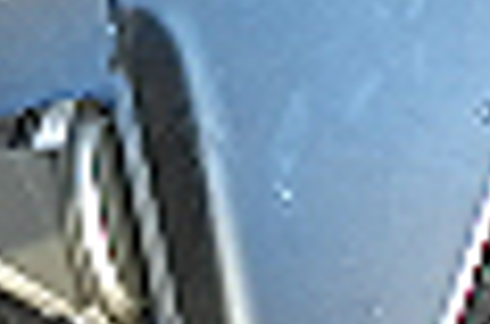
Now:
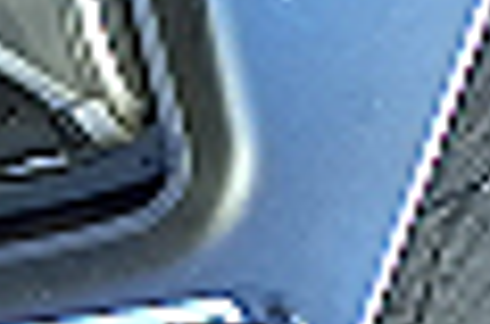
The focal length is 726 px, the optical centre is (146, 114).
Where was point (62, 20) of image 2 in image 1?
[62, 225]
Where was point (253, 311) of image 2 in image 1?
out of view
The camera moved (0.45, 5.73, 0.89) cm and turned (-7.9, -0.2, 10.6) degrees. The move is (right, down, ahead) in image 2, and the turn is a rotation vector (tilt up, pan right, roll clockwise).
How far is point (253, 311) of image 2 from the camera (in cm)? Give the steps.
Same point in image 1: out of view, so can't triangulate
Estimated depth ≈ 40.5 cm
